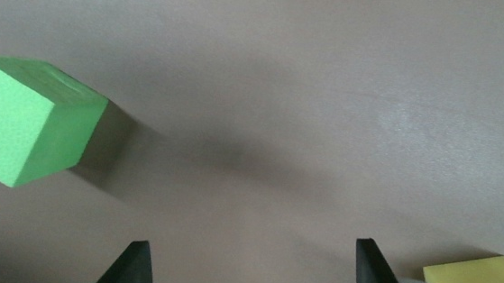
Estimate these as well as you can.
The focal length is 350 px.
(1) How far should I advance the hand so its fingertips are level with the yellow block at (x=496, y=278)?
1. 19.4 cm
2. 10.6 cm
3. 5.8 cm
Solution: 3
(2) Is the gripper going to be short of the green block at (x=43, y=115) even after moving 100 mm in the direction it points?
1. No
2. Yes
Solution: 1
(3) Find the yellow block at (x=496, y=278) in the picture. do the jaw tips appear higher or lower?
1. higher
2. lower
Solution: 1
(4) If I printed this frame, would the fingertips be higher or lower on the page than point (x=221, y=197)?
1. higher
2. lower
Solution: 2
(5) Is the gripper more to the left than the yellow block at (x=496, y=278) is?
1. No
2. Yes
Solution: 2
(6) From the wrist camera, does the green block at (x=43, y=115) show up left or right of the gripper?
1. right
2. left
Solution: 2
